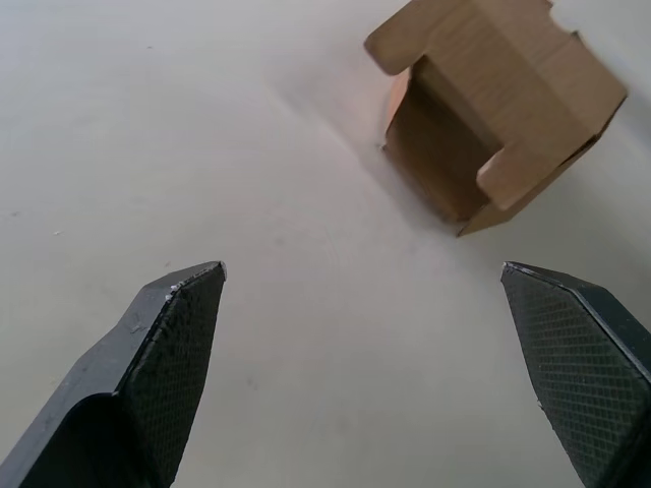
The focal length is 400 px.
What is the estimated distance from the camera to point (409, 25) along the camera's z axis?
177 millimetres

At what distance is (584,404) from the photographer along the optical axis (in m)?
0.067

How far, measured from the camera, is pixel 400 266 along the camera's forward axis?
17.7cm

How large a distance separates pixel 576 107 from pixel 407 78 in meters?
0.076

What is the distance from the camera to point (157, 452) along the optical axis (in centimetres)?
6.3

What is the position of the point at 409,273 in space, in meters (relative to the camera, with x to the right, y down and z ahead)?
(0.036, 0.015, 0.177)

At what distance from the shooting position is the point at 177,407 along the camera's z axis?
70 millimetres

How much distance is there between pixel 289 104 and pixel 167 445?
0.167 m

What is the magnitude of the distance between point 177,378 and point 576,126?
0.183 metres

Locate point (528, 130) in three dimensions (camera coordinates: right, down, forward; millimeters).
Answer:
(88, -48, 174)

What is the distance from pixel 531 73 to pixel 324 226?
0.366ft

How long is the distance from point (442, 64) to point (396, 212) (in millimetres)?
69

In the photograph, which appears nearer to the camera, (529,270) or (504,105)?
(529,270)

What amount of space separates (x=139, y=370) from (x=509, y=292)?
83 millimetres

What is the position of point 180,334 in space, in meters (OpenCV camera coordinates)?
(-0.026, 0.017, 0.071)

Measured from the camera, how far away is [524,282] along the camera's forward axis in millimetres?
91

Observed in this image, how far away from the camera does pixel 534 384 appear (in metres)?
0.084

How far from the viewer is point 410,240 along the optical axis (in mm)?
188

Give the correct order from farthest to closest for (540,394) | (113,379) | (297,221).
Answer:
1. (297,221)
2. (540,394)
3. (113,379)

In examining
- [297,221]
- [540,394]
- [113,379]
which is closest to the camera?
[113,379]

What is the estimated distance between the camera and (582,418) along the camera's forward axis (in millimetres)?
68

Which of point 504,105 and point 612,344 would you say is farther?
point 504,105

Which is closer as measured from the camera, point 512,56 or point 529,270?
point 529,270
